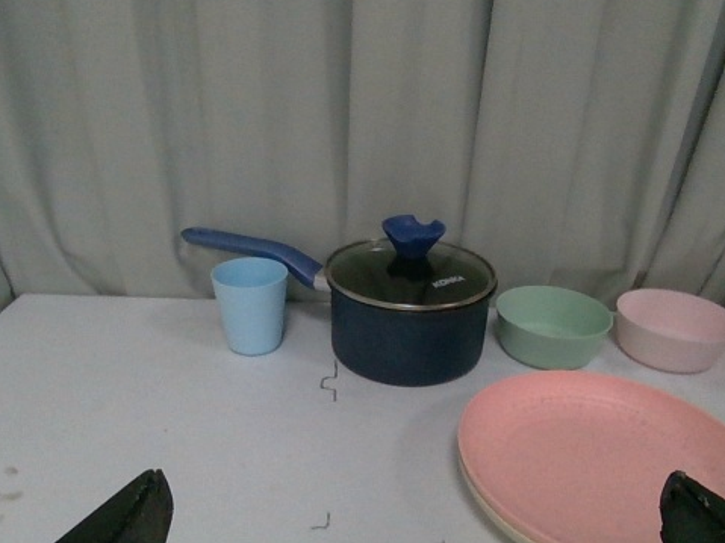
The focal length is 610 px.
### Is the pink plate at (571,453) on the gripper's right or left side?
Right

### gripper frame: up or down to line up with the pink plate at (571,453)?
Down

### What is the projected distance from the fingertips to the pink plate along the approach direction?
30.5 centimeters

